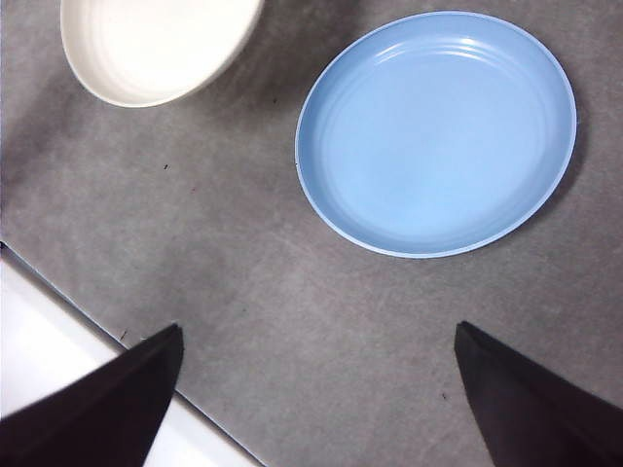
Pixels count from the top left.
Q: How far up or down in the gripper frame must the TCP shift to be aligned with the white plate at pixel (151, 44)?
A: It's 3.4 inches up.
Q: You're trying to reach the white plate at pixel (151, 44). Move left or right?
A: My answer: left.
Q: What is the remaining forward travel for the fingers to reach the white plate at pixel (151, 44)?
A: About 12.4 inches, forward only.
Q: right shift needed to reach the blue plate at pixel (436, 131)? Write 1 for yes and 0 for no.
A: 1
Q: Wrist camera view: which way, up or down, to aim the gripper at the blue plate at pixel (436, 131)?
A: Go up.
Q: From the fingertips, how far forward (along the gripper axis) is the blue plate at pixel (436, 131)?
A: 9.5 inches.
